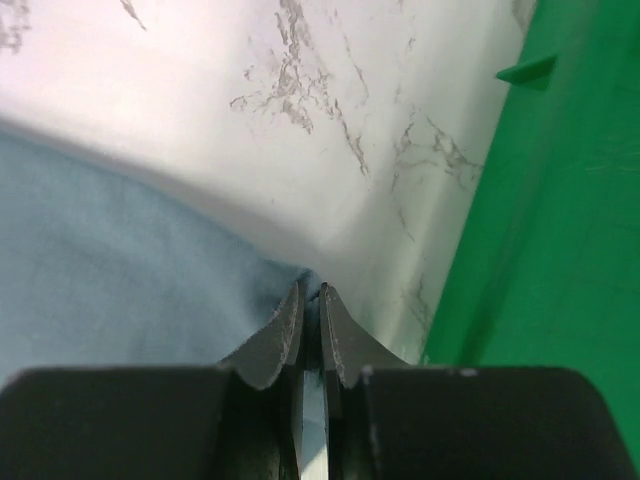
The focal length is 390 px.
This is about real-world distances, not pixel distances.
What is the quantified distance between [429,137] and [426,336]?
8.9 cm

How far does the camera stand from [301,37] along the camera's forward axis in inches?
5.85

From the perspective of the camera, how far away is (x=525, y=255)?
0.356 feet

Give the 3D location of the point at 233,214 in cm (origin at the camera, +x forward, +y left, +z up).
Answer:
(16.0, 3.5, 1.1)

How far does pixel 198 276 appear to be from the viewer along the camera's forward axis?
0.162 metres

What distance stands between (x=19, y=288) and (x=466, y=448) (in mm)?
187

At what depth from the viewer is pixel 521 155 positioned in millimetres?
136

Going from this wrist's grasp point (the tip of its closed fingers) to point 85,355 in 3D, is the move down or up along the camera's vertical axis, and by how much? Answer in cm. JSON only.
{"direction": "down", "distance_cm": 2.9}

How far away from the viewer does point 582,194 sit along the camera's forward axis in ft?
0.560

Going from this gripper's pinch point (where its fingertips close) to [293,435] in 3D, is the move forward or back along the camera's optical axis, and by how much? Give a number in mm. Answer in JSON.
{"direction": "back", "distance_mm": 83}

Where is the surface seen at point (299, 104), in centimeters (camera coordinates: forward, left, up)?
(15.4, 0.7, 5.4)

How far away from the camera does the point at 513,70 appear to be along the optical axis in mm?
136

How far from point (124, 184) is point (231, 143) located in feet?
0.146

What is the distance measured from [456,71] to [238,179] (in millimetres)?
98

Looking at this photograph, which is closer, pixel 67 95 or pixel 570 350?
pixel 67 95

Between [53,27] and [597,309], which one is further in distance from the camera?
[597,309]

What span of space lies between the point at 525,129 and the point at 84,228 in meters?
0.172

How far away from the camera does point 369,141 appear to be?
159mm

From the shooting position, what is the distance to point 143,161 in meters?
0.153

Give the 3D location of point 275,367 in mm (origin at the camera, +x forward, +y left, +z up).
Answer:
(75, 8, -24)

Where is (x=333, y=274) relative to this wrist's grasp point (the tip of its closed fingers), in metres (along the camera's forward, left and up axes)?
(0.021, -0.009, 0.006)

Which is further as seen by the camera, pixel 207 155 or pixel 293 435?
pixel 207 155

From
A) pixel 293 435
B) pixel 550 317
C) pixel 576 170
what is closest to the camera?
pixel 293 435

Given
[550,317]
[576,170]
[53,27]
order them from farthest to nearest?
[550,317], [53,27], [576,170]

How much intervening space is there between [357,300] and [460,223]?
5.6 centimetres

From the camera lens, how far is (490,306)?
11.3 cm

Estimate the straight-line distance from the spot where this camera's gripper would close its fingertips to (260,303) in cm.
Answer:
2.9
